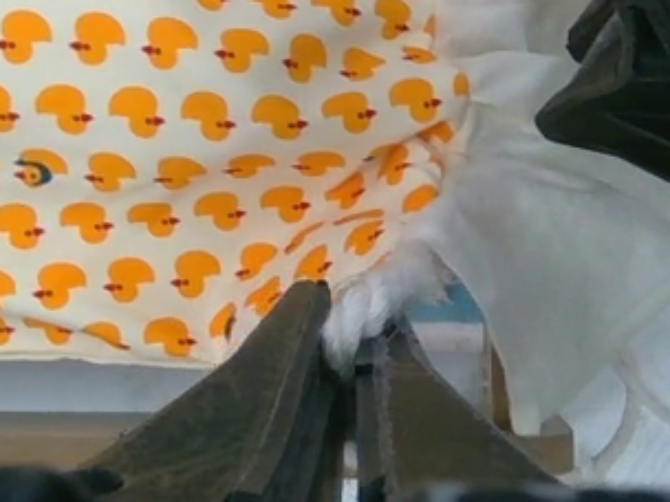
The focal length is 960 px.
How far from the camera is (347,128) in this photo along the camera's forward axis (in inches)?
11.87

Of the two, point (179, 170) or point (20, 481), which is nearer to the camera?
point (20, 481)

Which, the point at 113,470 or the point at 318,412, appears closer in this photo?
the point at 113,470

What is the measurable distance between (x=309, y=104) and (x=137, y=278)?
8.2 centimetres

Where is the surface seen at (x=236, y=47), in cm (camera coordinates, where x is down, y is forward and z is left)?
(-6.3, 29.3, 3.0)

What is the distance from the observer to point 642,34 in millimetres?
217

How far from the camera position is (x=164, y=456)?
8.2 cm

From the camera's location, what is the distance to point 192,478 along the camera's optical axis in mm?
76

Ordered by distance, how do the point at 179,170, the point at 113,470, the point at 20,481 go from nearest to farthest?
the point at 20,481
the point at 113,470
the point at 179,170

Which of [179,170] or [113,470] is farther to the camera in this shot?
[179,170]

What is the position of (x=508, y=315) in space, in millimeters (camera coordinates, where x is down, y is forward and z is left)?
(19, 286, -52)

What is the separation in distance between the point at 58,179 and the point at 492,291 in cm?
14.3

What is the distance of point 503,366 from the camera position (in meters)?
0.28

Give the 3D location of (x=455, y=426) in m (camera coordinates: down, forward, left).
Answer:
(0.016, 0.089, -0.011)

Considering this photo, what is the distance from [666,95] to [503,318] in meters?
0.08

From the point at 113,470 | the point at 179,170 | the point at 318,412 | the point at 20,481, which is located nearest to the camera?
the point at 20,481

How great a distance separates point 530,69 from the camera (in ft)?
1.03

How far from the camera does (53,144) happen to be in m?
0.30

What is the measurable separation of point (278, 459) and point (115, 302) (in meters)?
0.24

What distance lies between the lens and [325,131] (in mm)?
301

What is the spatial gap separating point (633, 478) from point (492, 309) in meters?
0.18

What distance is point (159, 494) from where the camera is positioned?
0.07 m

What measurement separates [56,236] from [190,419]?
0.777 feet
